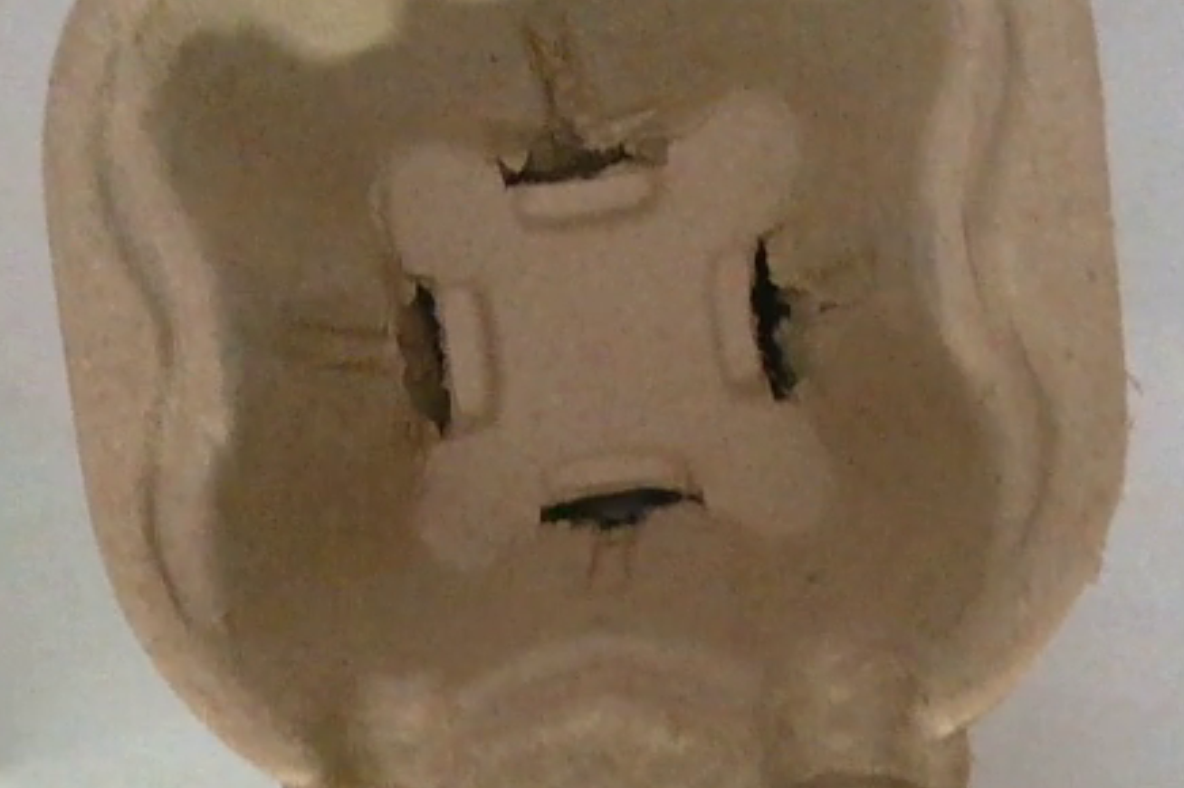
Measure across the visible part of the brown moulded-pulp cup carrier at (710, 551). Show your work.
Real size ≈ 10.0 cm
Opposite edges: (104, 551), (1098, 551)
Apparent size = 1098 - 104 = 994 px
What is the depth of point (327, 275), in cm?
13.0
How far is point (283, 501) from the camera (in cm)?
12.2
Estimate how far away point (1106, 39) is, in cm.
18.0
